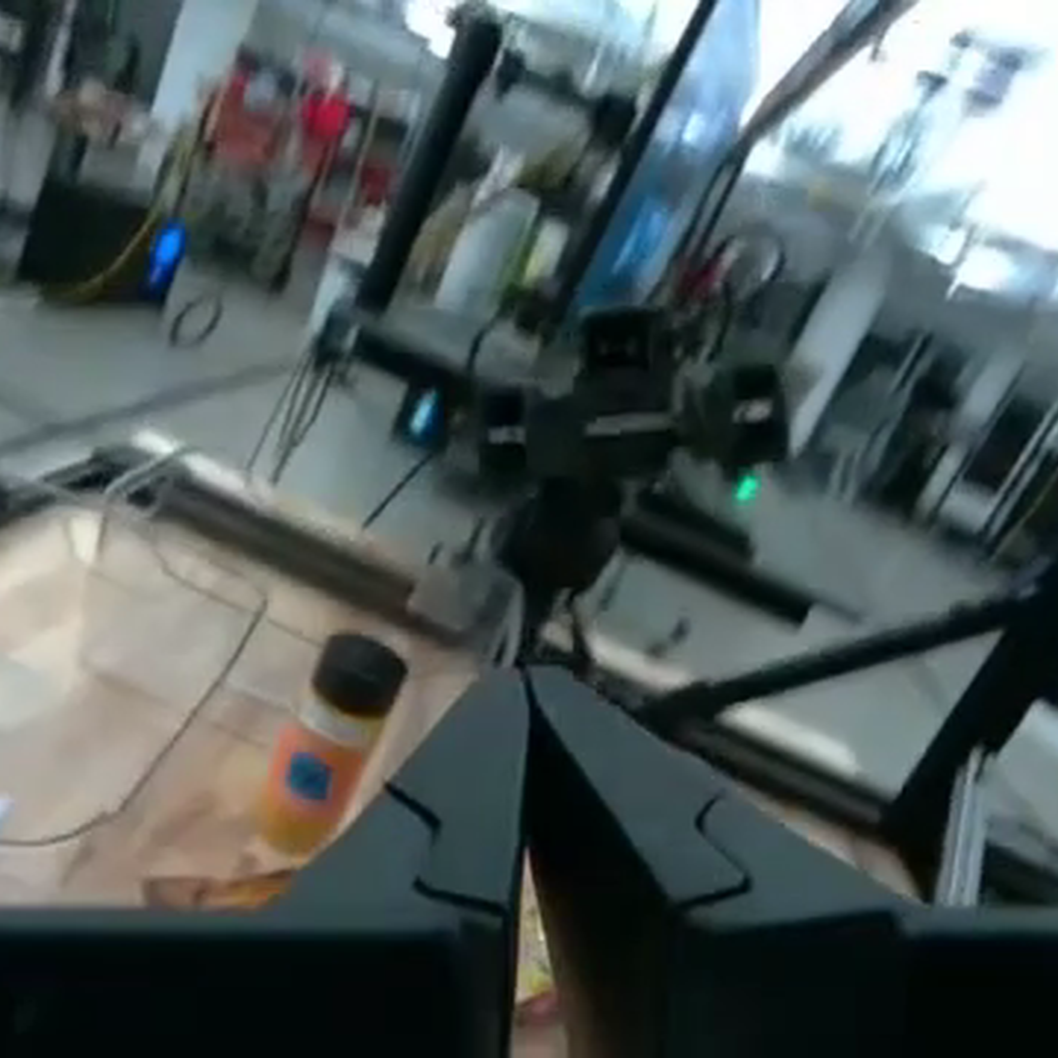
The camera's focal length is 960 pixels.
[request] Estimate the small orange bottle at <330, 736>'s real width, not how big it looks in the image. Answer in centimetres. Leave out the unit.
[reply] 4.1
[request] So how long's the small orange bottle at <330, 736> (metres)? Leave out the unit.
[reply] 0.119
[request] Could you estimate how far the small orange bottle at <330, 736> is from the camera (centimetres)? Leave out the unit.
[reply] 46.3
